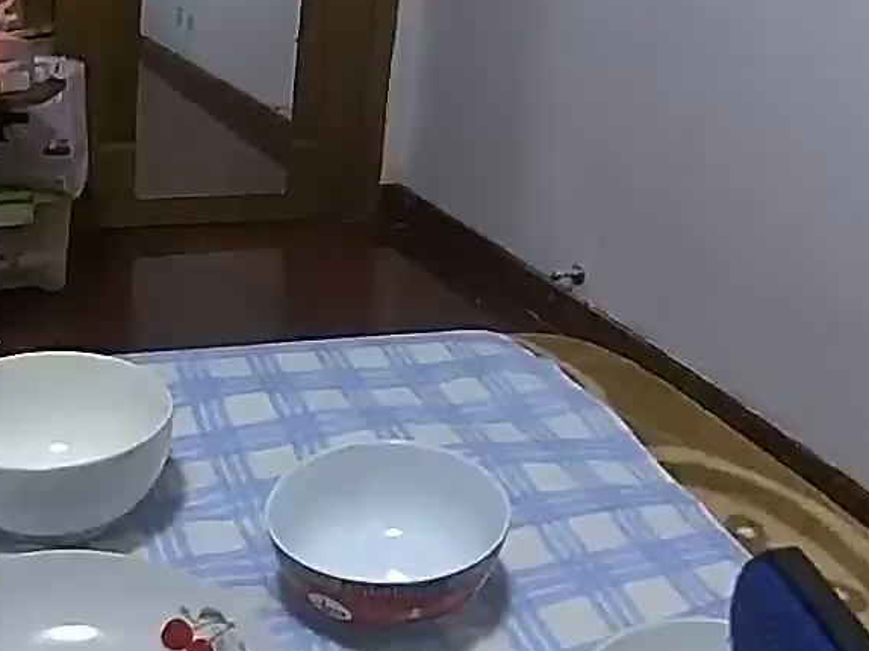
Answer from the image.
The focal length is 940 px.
Q: Imagine someone sliding the small red-sided bowl at pixel (388, 533) over to the large white bowl at pixel (77, 430). Right or left, in the image?
A: left
Q: Is the small red-sided bowl at pixel (388, 533) down or up from the large white bowl at pixel (77, 430) as it appears in the image?
A: down
Q: I need to know whether the small red-sided bowl at pixel (388, 533) is narrow enough for fingers that open to 10 in. Is it?
A: yes
